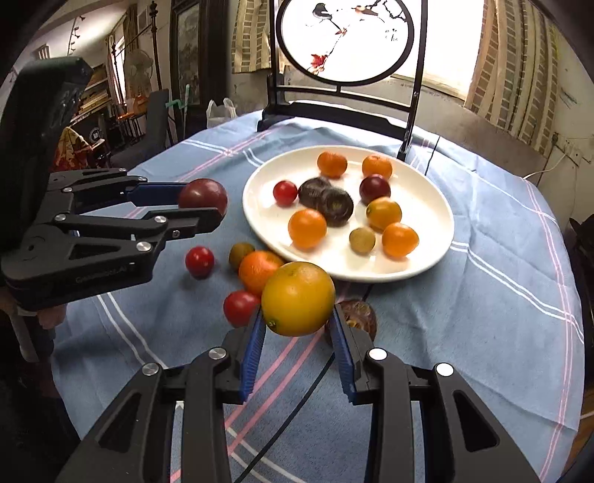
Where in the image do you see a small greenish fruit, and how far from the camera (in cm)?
(240, 253), 21.0 cm

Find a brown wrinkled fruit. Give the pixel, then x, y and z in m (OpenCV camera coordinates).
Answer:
[358, 316], at (0.046, 0.048, 0.165)

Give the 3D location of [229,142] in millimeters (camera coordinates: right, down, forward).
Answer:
(-149, -238, 437)

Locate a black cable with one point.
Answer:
(301,405)

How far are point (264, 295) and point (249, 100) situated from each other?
159.8 centimetres

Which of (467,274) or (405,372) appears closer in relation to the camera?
(405,372)

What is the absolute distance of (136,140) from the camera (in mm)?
2482

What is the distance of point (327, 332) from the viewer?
174 millimetres

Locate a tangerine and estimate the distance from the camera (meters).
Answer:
(256,269), 0.185 meters

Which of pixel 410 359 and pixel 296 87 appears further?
pixel 296 87

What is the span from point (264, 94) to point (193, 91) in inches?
22.97

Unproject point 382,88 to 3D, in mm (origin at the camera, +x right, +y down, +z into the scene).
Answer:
(418, -812, 862)

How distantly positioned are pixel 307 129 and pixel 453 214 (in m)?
0.372

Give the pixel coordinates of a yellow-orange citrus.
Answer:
[297,297]

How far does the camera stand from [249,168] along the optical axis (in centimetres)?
35.7

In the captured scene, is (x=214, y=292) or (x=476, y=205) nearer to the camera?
(x=214, y=292)

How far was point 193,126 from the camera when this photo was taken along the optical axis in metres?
1.434

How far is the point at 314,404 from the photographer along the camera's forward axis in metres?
0.139

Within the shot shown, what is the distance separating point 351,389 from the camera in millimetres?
65

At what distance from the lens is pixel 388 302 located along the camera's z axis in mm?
192

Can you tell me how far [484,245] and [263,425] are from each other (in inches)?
13.41

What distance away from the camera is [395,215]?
22.8 cm
